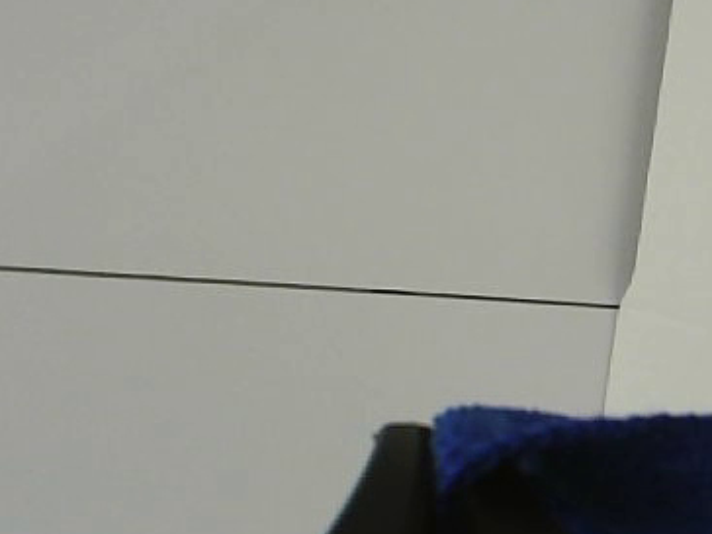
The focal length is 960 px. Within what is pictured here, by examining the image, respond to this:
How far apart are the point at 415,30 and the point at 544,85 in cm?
15.3

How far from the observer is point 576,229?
1.046 m

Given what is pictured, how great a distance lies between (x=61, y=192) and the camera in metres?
0.932

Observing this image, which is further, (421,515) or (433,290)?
(433,290)

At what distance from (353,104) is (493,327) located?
285mm

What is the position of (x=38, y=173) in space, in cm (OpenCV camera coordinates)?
(-29.4, -8.8, 92.6)

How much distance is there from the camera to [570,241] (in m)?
1.048

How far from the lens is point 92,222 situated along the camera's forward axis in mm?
942

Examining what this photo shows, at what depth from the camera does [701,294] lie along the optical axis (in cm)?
91.6

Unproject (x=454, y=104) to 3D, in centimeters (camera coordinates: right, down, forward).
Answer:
(10.3, -17.0, 99.9)

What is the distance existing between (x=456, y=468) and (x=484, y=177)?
0.930 metres

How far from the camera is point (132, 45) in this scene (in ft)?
3.038

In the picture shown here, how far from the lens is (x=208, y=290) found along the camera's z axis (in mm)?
975

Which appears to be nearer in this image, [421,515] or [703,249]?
[421,515]

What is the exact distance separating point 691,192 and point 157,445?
589mm

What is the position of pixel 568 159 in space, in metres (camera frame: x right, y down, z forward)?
(0.231, -0.117, 1.033)

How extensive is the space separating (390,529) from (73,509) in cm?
95.7

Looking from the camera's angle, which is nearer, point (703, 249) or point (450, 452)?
point (450, 452)

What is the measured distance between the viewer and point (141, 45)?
3.043 ft

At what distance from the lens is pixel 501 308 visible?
1.043 metres

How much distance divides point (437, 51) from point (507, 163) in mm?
140
